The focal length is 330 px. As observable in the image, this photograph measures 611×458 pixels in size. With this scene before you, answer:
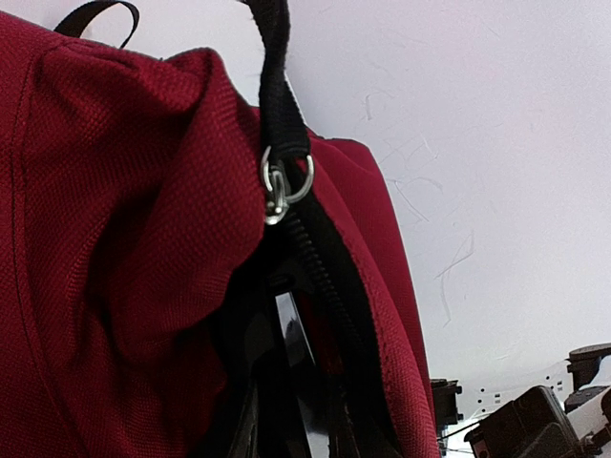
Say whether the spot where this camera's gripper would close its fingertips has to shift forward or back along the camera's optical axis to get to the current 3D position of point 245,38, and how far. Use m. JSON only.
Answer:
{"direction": "forward", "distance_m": 0.363}

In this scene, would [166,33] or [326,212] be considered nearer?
[326,212]

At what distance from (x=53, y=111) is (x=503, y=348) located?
0.79 metres

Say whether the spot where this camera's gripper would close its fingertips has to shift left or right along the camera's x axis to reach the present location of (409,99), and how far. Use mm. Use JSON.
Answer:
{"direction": "right", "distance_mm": 195}

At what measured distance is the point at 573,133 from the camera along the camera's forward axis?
404 millimetres

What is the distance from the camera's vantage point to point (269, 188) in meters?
0.08

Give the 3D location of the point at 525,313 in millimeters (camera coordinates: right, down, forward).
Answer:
(470, 186, 539)

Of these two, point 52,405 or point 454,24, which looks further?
point 454,24

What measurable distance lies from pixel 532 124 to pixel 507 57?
121 mm

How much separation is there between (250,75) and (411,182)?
335mm

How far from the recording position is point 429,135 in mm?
523

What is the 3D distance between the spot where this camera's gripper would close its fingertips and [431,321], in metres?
0.63

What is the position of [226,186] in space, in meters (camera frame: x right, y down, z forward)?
(-0.016, -0.008, 0.073)

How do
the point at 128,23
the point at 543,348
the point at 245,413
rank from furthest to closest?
the point at 543,348 > the point at 128,23 > the point at 245,413

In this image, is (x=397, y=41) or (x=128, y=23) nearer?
(x=128, y=23)

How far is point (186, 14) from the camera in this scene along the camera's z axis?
342 millimetres

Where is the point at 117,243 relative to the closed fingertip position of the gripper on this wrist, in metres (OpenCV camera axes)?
(-0.062, -0.045, 0.006)

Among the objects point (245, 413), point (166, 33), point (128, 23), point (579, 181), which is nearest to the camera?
point (245, 413)

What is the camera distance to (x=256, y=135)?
7.8 cm

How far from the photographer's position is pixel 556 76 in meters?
0.39

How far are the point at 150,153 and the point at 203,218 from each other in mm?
34

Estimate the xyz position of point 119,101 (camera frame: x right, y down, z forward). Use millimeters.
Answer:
(-52, -35, 81)

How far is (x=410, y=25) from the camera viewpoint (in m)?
0.47

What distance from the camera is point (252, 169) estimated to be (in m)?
0.07

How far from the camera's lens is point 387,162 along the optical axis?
0.57 metres

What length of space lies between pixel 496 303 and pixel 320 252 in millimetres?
643

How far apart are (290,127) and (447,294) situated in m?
0.63
